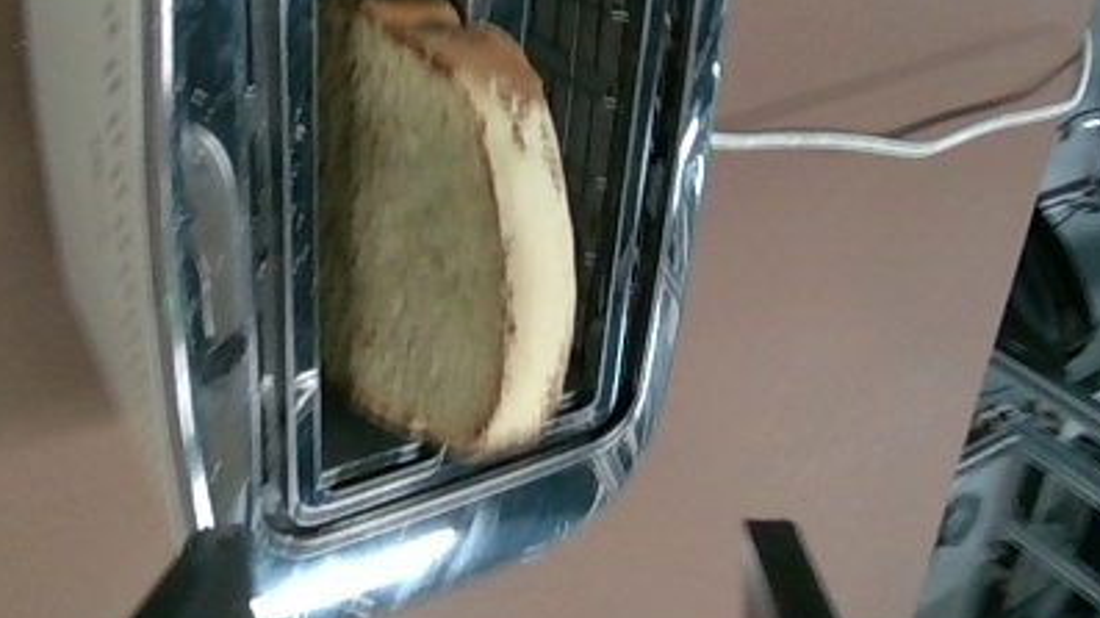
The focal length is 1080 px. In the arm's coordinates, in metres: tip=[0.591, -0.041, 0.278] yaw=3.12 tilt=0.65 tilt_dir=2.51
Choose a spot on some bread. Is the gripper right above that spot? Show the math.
Bread: at (447, 217)
Where the gripper would land: (279, 270)
Offset right in the picture: about 0.030 m
Offset up in the picture: about 0.017 m
Picture right, in the arm's axes = (cos(yaw), sin(yaw)) = (cos(3.12), sin(3.12)) = (-1.000, 0.022)
Picture up, in the arm's axes = (-sin(yaw), cos(yaw)) = (-0.022, -1.000)
Move = offset right * picture right + offset up * picture up = 0.030 * (-1.000, 0.022) + 0.017 * (-0.022, -1.000) = (-0.030, -0.016) m
Goal = tip + move = (0.591, -0.041) + (-0.030, -0.016) = (0.561, -0.057) m
Length of the move = sqrt((-0.030)^2 + (-0.016)^2) = 0.034 m
Lined up (within 0.02 m)? 0.034 >= 0.02, so no
